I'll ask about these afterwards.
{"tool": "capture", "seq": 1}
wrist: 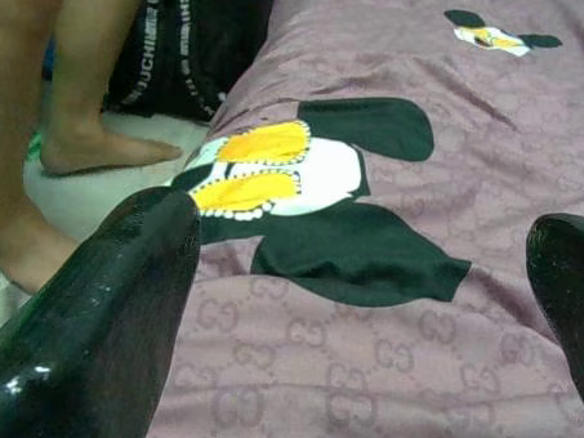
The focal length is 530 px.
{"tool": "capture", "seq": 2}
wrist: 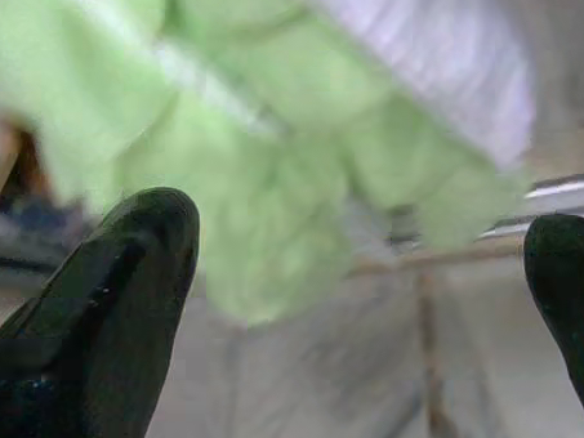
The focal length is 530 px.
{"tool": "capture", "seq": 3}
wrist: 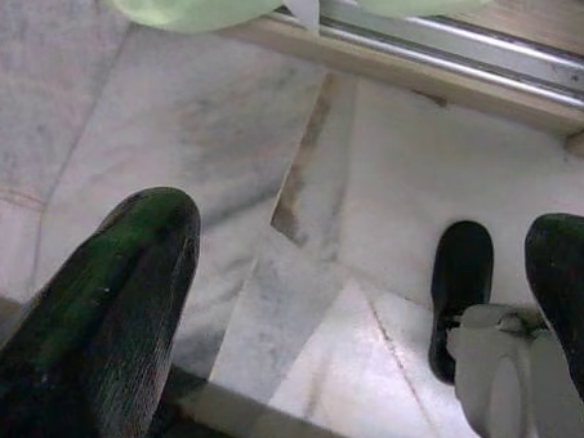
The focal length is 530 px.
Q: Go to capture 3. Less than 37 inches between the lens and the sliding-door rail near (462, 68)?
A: yep
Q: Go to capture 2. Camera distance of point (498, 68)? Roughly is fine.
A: about 12 inches
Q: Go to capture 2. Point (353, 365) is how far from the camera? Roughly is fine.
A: about 31 inches
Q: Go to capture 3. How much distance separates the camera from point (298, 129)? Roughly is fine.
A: about 26 inches
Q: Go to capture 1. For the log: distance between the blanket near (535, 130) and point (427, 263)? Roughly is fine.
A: about 9 inches
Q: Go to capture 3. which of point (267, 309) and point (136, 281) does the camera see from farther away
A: point (267, 309)
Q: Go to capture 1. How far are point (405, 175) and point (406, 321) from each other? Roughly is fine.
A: about 6 inches
